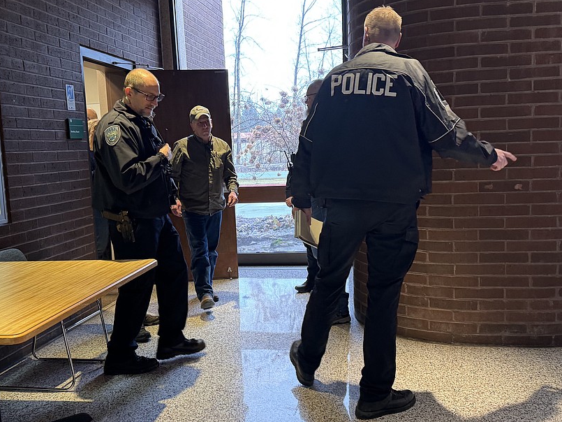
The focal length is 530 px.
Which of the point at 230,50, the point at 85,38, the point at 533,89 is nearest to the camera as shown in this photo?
the point at 533,89

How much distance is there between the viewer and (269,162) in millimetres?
5752

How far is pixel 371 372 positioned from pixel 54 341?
2459 millimetres

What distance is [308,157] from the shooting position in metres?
2.65

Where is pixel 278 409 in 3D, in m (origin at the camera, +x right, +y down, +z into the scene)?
(-0.01, 0.99, 2.65)

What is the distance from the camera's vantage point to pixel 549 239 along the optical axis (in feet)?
10.7

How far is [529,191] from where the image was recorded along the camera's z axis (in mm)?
3245

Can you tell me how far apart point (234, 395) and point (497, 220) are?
1905mm

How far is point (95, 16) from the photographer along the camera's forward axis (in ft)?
15.1

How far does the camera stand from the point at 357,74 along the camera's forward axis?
239cm

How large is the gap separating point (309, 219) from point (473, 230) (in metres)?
1.05

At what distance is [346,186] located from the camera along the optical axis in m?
2.41

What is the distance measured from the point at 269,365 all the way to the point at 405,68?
1.88 m

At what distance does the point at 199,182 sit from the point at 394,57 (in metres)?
2.33

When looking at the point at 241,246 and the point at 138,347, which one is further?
the point at 241,246

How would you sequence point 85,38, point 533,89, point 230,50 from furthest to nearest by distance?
1. point 230,50
2. point 85,38
3. point 533,89

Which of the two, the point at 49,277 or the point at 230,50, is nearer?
the point at 49,277

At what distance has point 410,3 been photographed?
3.34m

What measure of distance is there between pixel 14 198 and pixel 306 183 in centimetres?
210

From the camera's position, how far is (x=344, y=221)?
2457 mm

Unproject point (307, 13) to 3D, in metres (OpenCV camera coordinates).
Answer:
(0.29, -2.11, 5.63)

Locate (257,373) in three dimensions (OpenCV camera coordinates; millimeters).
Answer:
(-136, 944, 3081)
